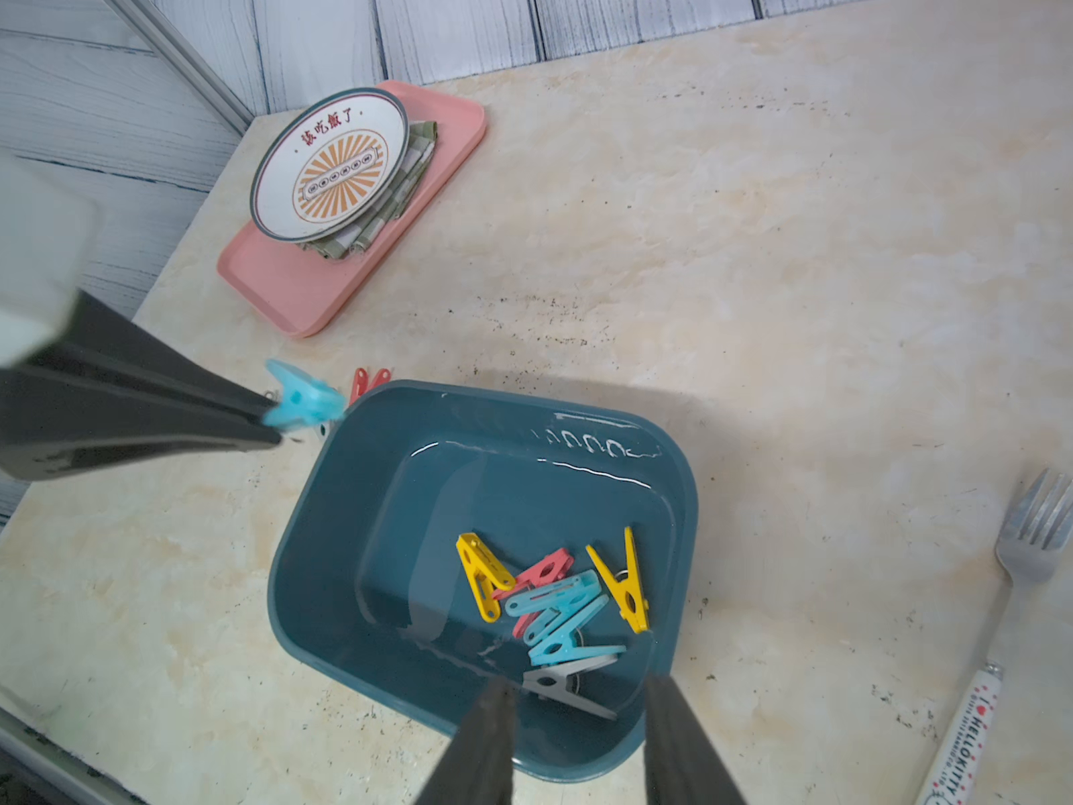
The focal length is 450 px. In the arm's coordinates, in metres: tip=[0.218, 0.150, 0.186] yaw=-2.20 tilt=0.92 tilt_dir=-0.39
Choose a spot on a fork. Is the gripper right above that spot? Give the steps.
Fork: pixel (1039, 524)
Spot straight below the gripper: (661, 660)
Error right in the image ≈ 0.181 m
Error up in the image ≈ 0.059 m
Image right, in the arm's axes = (cos(yaw), sin(yaw)) = (cos(-2.20), sin(-2.20)) = (-0.589, -0.808)
Image up, in the arm's axes = (-sin(yaw), cos(yaw)) = (0.808, -0.589)
Move = error right · image right + error up · image up = 0.181 · (-0.589, -0.808) + 0.059 · (0.808, -0.589) = (-0.059, -0.181) m
New position = tip + move = (0.218, 0.150) + (-0.059, -0.181) = (0.159, -0.031) m
Length of the move = √((-0.059)² + (-0.181)²) = 0.190 m
Lined up (within 0.02 m)? 0.190 ≥ 0.02, so no
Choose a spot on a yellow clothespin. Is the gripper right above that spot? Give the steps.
Yellow clothespin: pixel (628, 596)
Spot straight below the gripper: (661, 660)
Error right in the image ≈ -0.025 m
Error up in the image ≈ 0.029 m
Image right, in the arm's axes = (cos(yaw), sin(yaw)) = (cos(-2.20), sin(-2.20)) = (-0.589, -0.808)
Image up, in the arm's axes = (-sin(yaw), cos(yaw)) = (0.808, -0.589)
Move = error right · image right + error up · image up = -0.025 · (-0.589, -0.808) + 0.029 · (0.808, -0.589) = (0.038, 0.003) m
New position = tip + move = (0.218, 0.150) + (0.038, 0.003) = (0.256, 0.153) m
Length of the move = √(0.038² + 0.003²) = 0.038 m
Lined up (within 0.02 m)? 0.038 ≥ 0.02, so no
